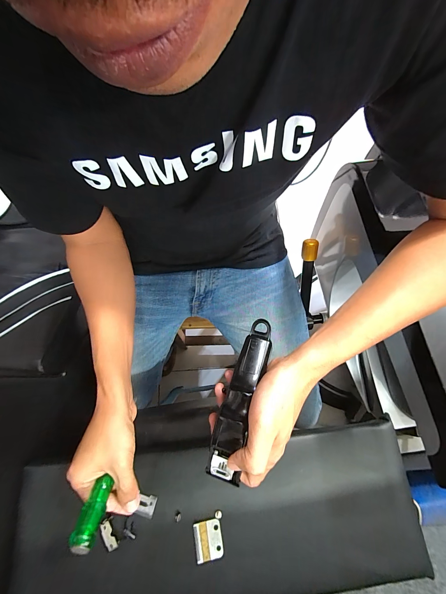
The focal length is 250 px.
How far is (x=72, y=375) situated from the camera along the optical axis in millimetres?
530

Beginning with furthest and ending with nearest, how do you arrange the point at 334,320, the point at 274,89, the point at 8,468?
the point at 8,468 → the point at 334,320 → the point at 274,89

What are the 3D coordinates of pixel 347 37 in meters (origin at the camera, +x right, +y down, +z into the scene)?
(0.089, -0.186, 0.179)

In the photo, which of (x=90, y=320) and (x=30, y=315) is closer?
(x=90, y=320)

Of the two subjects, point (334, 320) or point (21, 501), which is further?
point (21, 501)

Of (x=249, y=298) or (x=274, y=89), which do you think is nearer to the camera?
(x=274, y=89)

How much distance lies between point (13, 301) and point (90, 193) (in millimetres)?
409

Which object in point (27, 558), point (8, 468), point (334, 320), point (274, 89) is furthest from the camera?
point (8, 468)

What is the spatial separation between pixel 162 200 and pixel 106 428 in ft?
0.952

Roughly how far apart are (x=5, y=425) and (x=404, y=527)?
0.621 meters

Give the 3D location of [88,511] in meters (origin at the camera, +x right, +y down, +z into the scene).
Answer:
(-0.152, 0.242, 0.284)

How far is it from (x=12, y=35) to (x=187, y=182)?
162 millimetres

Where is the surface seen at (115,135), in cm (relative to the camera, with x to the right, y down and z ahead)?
(-9.9, -14.9, 23.1)

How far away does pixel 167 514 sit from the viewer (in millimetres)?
366

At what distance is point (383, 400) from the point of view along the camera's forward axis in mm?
534

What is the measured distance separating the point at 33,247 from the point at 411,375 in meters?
0.871

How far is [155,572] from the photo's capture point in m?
0.353

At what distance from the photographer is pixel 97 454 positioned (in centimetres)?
30.2

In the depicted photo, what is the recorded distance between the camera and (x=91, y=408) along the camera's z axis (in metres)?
0.559

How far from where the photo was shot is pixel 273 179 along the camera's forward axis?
285 mm

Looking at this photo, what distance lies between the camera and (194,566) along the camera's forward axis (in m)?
0.352

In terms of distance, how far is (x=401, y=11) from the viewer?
0.538ft

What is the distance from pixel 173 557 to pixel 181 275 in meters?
0.432
